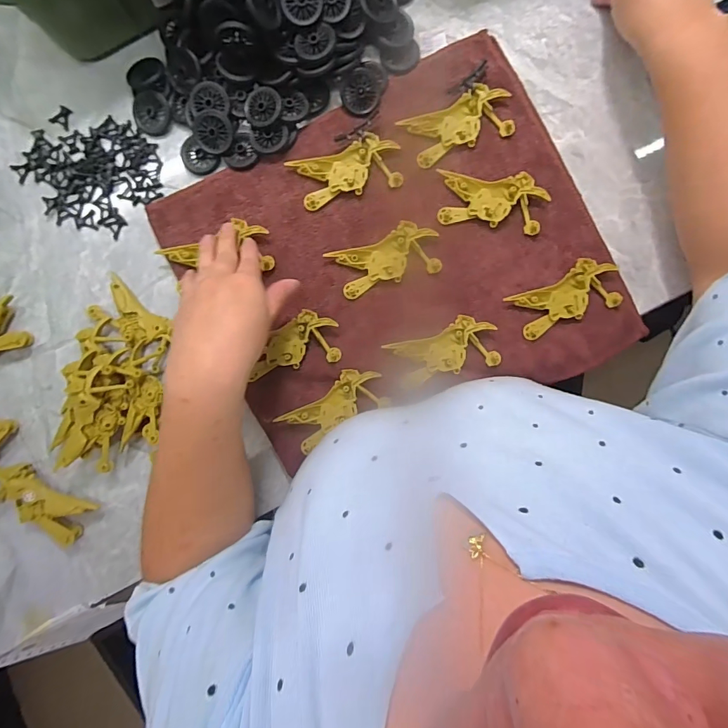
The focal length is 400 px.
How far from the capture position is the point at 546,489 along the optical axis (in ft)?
0.798

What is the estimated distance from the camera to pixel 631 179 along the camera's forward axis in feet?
1.321

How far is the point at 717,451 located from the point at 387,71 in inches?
16.35

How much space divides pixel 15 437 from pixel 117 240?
8.80 inches

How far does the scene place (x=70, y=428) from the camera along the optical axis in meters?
0.380

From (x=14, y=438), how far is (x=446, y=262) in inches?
18.45

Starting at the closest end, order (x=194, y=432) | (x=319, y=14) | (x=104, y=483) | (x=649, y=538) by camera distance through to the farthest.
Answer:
(x=649, y=538), (x=194, y=432), (x=319, y=14), (x=104, y=483)

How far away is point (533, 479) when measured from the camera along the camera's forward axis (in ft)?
0.823

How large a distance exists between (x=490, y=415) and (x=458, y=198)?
0.216 meters

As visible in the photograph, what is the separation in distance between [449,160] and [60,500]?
0.506 metres

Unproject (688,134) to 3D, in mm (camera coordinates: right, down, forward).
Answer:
(265, -187, 328)

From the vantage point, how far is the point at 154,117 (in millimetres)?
397

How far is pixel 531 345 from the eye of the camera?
391 mm

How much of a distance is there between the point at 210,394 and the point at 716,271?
1.345ft

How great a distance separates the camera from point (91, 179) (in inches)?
15.87

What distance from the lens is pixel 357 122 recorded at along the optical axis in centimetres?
39.0

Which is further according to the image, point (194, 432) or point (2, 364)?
point (2, 364)

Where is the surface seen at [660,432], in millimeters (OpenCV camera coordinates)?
(192, 45, 260)

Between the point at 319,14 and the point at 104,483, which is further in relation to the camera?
the point at 104,483

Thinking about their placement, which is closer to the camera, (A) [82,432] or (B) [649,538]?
(B) [649,538]

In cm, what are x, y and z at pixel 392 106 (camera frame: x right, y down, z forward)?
(2.7, -24.9, 38.9)

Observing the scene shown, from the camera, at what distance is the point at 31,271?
407 mm

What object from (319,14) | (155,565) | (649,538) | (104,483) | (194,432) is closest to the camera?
(649,538)
